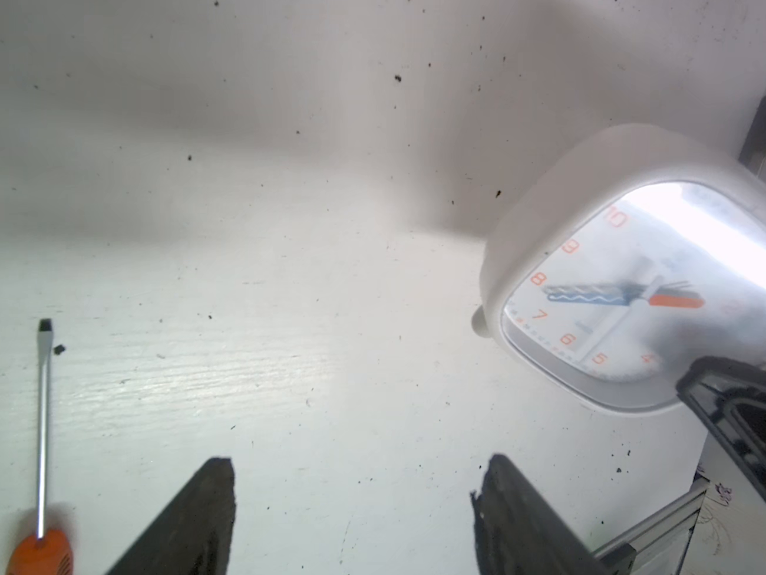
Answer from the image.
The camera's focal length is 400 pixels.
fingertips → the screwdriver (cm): 13
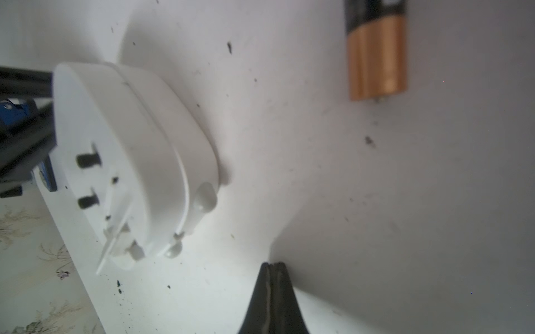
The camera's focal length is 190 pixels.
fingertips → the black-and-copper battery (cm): 10
